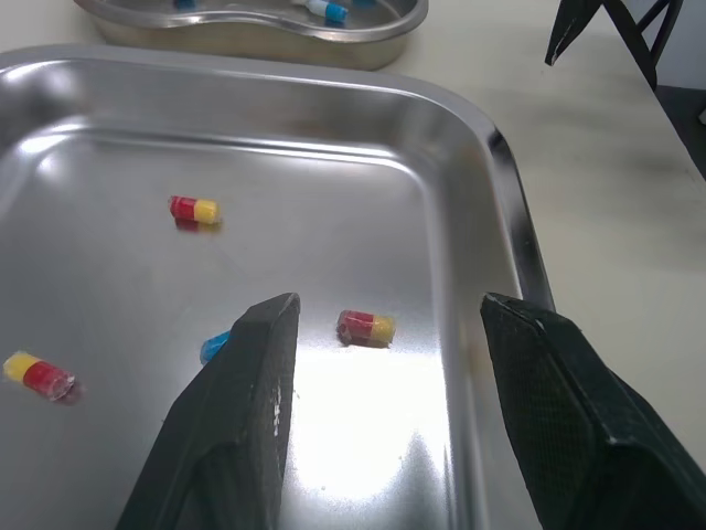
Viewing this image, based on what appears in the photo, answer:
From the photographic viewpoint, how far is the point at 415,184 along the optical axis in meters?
0.182

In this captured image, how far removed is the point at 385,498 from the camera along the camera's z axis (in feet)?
0.377

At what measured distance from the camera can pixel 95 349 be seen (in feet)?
0.426

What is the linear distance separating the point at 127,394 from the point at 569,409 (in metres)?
0.115

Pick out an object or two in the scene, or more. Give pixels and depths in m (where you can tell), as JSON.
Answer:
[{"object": "blue-white capsule", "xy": [214, 347]}, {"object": "red-yellow capsule", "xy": [366, 328], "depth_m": 0.136}]

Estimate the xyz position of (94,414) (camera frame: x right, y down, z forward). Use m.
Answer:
(-0.073, 0.041, 0.120)

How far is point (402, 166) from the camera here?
0.186m

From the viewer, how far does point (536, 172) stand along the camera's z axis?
19.4 centimetres

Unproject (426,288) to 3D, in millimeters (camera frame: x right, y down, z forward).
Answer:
(25, 8, 154)

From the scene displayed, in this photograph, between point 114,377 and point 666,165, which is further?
point 666,165

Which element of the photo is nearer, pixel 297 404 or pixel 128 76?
pixel 297 404

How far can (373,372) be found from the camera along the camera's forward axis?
0.135 metres

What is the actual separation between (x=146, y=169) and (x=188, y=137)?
2.3 cm

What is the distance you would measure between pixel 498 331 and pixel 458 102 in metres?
0.116

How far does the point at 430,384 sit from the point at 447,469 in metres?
0.024

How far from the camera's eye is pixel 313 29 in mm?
198

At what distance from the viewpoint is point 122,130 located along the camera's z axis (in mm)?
180

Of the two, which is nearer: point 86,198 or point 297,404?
point 297,404
